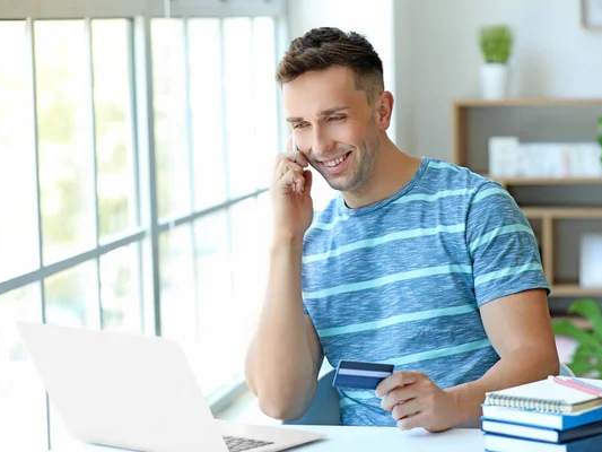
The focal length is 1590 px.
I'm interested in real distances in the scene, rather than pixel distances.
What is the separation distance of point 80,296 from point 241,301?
2.44 metres

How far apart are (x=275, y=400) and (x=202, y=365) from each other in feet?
9.53

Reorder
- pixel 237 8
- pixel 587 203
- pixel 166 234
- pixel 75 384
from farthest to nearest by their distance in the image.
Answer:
pixel 587 203, pixel 237 8, pixel 166 234, pixel 75 384

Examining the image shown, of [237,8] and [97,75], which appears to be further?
[237,8]

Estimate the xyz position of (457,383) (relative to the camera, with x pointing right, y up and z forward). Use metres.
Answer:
(0.32, -0.32, 3.22)

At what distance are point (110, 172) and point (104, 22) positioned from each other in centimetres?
43

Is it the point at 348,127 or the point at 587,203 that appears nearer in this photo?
the point at 348,127

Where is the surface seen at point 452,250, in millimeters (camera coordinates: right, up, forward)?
(308, -49, 3239)

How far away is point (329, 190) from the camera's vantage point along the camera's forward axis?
7.36 metres

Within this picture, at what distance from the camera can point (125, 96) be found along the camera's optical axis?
4652mm

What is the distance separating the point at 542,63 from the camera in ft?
28.9

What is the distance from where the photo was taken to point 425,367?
3248mm

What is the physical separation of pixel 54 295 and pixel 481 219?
129 centimetres

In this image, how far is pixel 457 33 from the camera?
894 cm

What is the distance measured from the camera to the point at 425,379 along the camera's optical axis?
2644 millimetres

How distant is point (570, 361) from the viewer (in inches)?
234

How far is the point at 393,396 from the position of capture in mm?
2581

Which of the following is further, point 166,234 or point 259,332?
point 166,234

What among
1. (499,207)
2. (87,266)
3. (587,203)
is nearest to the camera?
(499,207)

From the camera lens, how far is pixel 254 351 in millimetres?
3270

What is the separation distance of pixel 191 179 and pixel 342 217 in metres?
2.21

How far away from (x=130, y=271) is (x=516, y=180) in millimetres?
3907

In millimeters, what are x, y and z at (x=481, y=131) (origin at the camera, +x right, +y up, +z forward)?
(1024, 534, 9007)
